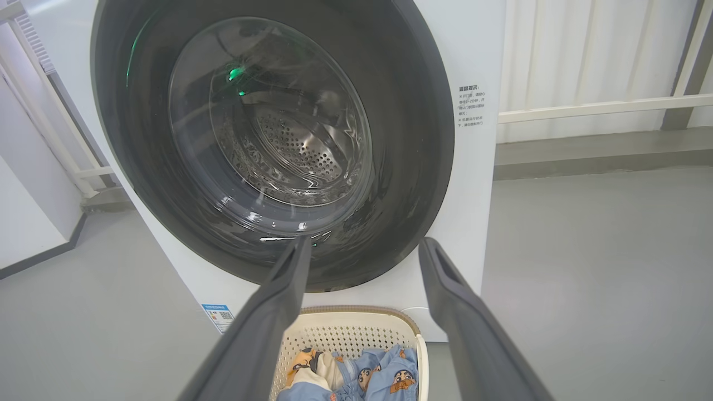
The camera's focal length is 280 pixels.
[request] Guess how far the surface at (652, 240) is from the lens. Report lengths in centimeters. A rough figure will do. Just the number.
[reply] 72
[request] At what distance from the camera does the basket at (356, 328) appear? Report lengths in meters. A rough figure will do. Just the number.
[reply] 0.55
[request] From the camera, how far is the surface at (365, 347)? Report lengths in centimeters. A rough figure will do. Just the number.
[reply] 56
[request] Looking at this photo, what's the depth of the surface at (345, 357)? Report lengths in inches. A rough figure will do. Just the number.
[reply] 23
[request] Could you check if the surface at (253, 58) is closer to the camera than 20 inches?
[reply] yep
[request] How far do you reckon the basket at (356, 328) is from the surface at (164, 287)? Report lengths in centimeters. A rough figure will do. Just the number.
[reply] 74
